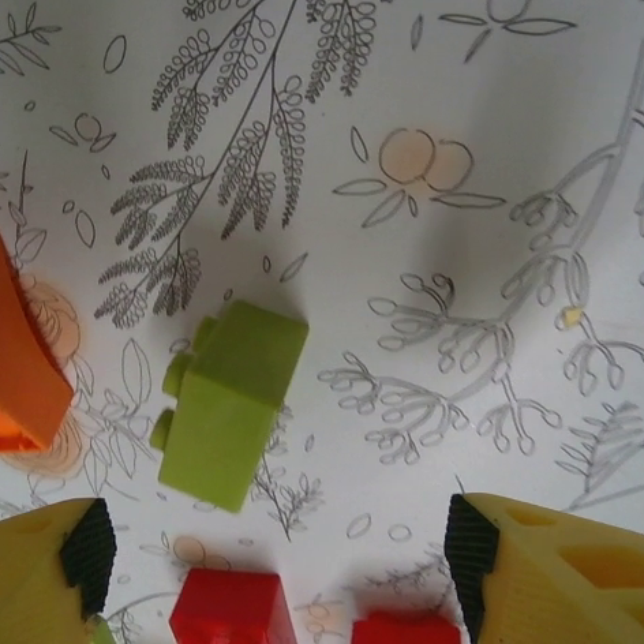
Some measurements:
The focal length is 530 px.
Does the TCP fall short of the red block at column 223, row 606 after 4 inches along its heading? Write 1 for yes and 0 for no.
0
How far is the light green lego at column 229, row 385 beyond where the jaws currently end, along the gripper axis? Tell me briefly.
Something like 0.6 inches.
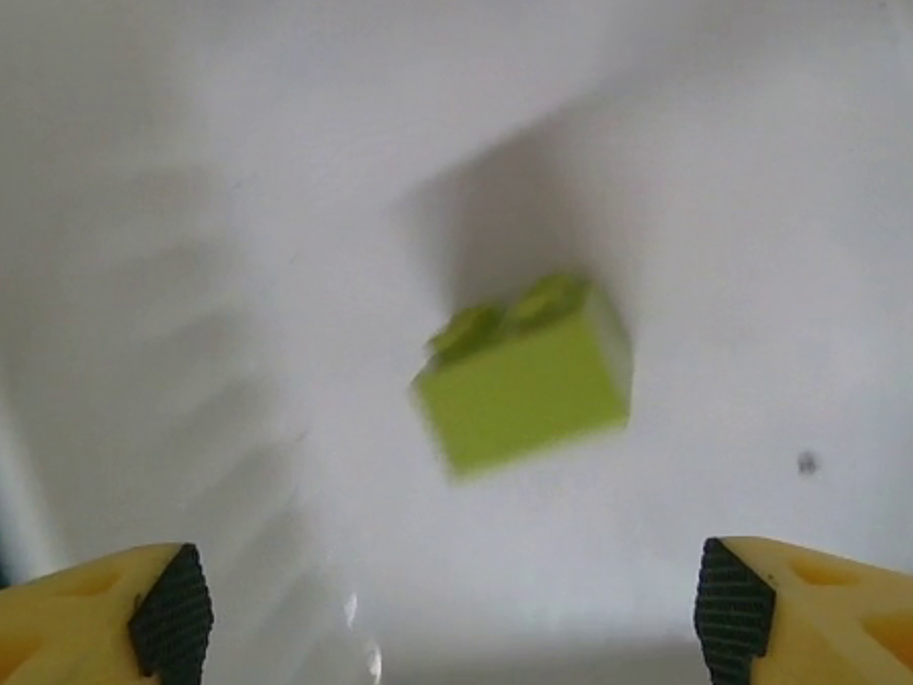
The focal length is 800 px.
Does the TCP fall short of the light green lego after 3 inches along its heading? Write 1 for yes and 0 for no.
0
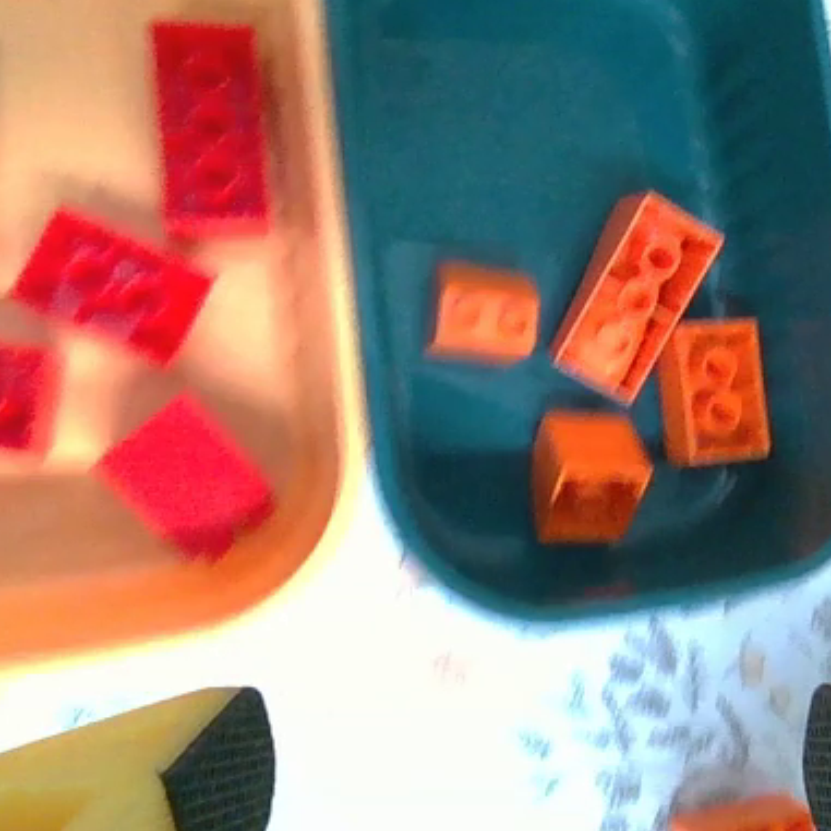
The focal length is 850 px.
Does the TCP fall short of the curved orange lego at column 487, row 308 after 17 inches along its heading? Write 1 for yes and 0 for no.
0
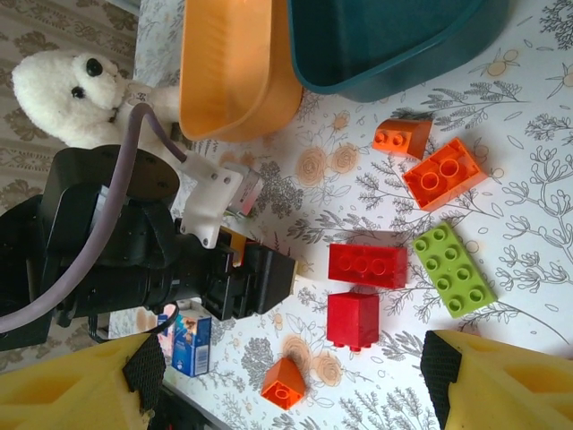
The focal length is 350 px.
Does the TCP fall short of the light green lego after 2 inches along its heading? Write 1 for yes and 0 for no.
1
